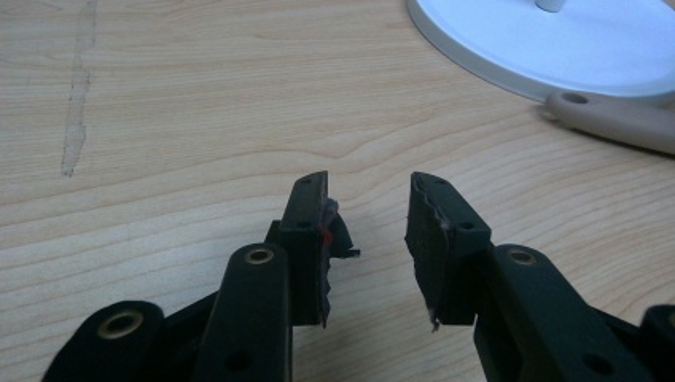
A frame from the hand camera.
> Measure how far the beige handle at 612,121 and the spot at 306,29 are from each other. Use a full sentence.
The straight-line distance between the beige handle at 612,121 and the spot at 306,29 is 7.4 inches.
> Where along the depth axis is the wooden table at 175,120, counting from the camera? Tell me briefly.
The wooden table at 175,120 sits 7.0 inches from the camera.
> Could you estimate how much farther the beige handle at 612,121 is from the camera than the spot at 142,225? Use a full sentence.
Taking the spot at 142,225 as the reference, the beige handle at 612,121 is farther away by 1.6 inches.
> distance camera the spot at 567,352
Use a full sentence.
The spot at 567,352 appears at a camera distance of 1.9 inches.
